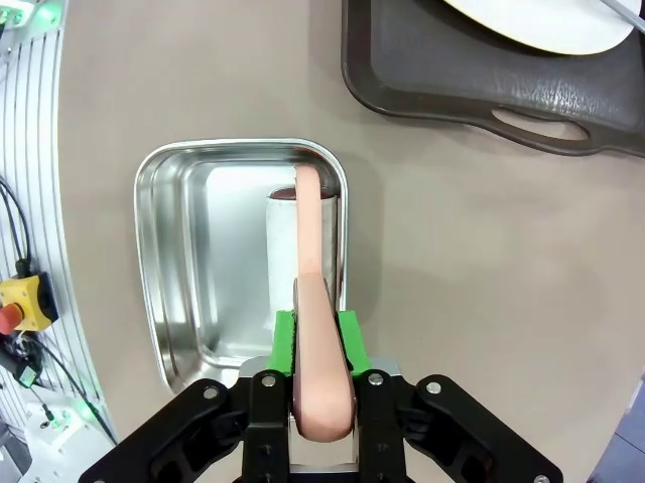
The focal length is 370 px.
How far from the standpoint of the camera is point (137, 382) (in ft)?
0.993

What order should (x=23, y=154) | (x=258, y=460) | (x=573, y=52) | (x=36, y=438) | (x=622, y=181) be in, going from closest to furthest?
1. (x=258, y=460)
2. (x=573, y=52)
3. (x=622, y=181)
4. (x=23, y=154)
5. (x=36, y=438)

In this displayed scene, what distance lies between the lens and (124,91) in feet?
0.776

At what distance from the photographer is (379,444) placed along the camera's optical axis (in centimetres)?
7.9

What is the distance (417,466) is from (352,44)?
0.373 meters

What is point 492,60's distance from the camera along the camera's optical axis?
0.218m

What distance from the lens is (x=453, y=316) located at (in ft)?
0.888

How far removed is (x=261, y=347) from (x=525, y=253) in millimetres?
223

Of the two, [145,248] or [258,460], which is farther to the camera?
[145,248]

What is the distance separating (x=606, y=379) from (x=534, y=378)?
105 millimetres

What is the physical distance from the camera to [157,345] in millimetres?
224

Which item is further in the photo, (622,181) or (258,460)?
(622,181)

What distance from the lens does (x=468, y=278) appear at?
26.2 centimetres

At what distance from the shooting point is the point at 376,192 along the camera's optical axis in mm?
249

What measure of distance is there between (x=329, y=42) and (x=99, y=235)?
0.779ft

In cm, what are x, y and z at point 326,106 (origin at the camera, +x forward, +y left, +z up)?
(23.6, -0.1, 9.7)

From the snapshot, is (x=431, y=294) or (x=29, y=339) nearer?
(x=431, y=294)

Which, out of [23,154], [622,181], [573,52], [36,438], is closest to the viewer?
[573,52]

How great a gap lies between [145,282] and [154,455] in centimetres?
16.0

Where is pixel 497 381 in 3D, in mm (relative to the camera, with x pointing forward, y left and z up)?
(285, -155, -120)

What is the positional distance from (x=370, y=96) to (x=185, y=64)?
0.138 meters

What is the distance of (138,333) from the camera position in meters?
0.288

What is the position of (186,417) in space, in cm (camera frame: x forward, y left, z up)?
(8.7, 3.7, -4.6)
